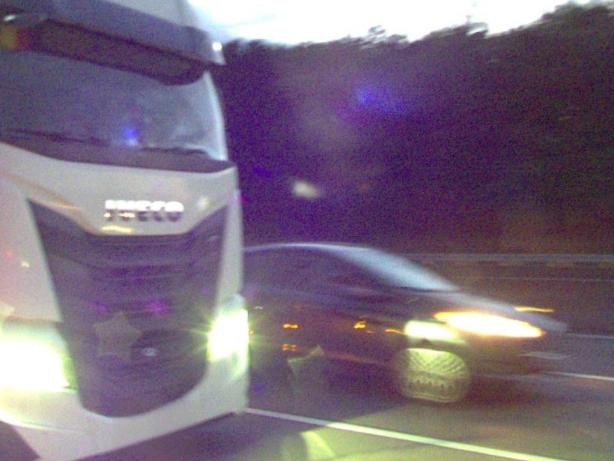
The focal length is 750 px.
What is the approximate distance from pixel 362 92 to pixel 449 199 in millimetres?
7711

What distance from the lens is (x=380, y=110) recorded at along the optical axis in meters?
41.5

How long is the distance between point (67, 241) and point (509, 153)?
36.5m

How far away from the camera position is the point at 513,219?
3947cm

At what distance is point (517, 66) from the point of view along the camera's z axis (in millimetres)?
39667

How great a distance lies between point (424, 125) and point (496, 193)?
5.02m

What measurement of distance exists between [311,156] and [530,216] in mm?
12157

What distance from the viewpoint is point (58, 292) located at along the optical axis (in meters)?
6.51

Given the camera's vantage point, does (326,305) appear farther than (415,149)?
No

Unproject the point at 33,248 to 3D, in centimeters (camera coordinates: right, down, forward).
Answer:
(-236, 15, 617)

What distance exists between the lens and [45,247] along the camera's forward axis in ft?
20.9

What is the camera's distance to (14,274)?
20.1ft

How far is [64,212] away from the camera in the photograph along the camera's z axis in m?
6.59

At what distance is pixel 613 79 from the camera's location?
130 ft

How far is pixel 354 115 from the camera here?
44.5 meters

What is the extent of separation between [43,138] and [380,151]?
3567cm

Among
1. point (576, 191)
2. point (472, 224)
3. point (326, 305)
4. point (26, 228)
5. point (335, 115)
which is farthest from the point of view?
point (335, 115)

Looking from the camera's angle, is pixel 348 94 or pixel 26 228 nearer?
pixel 26 228

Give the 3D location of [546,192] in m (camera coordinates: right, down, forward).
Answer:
(11.25, -1.77, 38.56)

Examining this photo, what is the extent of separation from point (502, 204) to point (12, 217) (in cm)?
3550

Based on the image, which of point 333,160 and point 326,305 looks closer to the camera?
point 326,305

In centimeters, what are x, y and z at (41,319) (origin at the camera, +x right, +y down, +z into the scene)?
(-235, 77, 634)

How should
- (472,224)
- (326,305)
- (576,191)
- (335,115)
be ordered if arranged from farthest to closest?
(335,115), (472,224), (576,191), (326,305)
